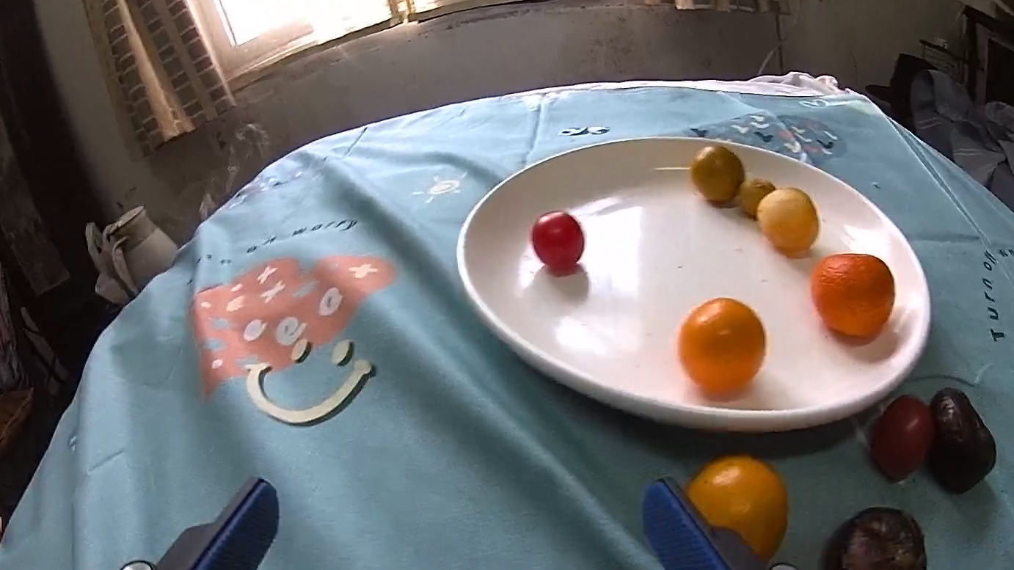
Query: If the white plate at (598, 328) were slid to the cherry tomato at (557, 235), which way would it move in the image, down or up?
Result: up
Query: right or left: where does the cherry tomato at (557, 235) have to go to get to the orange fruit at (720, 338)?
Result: right
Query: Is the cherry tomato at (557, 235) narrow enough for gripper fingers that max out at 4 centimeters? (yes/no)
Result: yes
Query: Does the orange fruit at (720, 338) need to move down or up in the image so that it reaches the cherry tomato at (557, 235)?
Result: up
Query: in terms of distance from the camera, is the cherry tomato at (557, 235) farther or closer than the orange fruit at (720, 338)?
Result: farther
